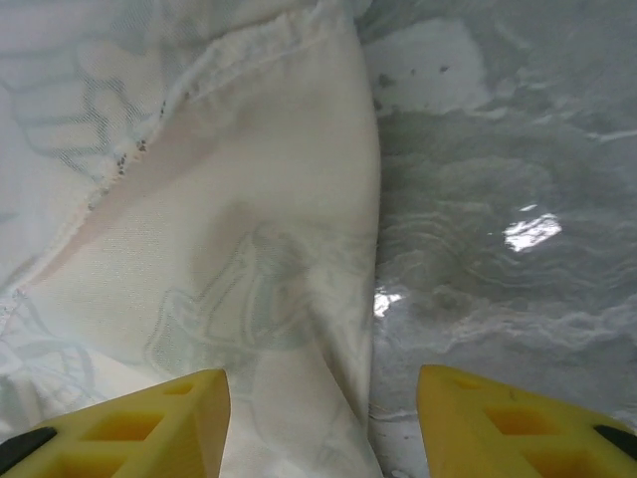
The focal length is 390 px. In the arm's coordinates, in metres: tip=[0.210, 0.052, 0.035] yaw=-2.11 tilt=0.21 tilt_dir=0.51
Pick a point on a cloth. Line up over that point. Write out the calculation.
Cloth: pixel (204, 234)
Going straight down, the gripper lands at: (337, 335)
Offset right in the picture ≈ -0.036 m
Offset up in the picture ≈ 0.031 m
Picture right, in the arm's axes = (cos(yaw), sin(yaw)) = (cos(-2.11), sin(-2.11)) = (-0.513, -0.858)
Picture up, in the arm's axes = (-sin(yaw), cos(yaw)) = (0.858, -0.513)
Move = offset right * picture right + offset up * picture up = -0.036 * (-0.513, -0.858) + 0.031 * (0.858, -0.513) = (0.045, 0.015) m
Goal = tip + move = (0.210, 0.052) + (0.045, 0.015) = (0.255, 0.067) m
Length of the move = sqrt(0.045^2 + 0.015^2) = 0.047 m
Lined up already (within 0.02 m)? 0.047 >= 0.02, so no
